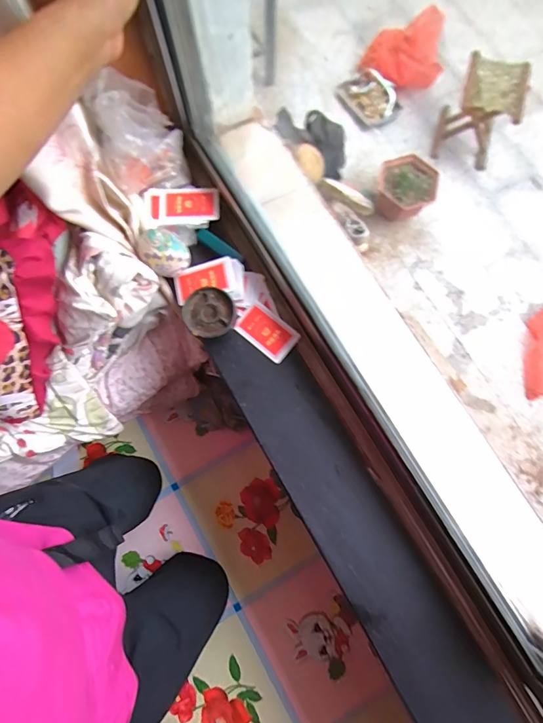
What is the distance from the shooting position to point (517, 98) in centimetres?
127.8

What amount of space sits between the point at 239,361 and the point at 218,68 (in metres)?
0.419

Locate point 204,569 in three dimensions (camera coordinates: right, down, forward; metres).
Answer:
(-0.126, 0.393, 0.721)

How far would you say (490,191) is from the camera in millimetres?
1514

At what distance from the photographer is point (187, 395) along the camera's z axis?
0.826 metres

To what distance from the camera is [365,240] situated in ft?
4.740

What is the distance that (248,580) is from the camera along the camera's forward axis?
0.799 meters

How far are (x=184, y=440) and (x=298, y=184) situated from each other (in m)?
0.576

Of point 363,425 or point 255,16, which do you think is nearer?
point 363,425

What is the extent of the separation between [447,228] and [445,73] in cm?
57.8

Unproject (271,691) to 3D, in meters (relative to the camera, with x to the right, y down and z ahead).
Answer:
(0.001, 0.662, 0.763)

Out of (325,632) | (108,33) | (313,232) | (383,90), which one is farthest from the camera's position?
(383,90)

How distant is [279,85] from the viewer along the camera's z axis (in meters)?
1.461

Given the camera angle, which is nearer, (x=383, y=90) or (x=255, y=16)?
(x=255, y=16)

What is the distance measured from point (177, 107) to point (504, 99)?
1338 mm

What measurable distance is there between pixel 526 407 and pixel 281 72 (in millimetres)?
1589

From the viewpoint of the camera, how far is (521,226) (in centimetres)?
149.2

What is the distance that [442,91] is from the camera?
1.491 metres

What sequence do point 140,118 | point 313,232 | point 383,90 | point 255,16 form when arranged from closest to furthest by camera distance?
1. point 140,118
2. point 313,232
3. point 255,16
4. point 383,90

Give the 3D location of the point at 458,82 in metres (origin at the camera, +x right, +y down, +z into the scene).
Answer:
(0.719, -1.076, 1.470)

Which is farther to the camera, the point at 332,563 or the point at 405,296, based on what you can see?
the point at 405,296

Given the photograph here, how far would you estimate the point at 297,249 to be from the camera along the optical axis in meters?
0.717

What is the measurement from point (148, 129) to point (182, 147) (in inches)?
2.47
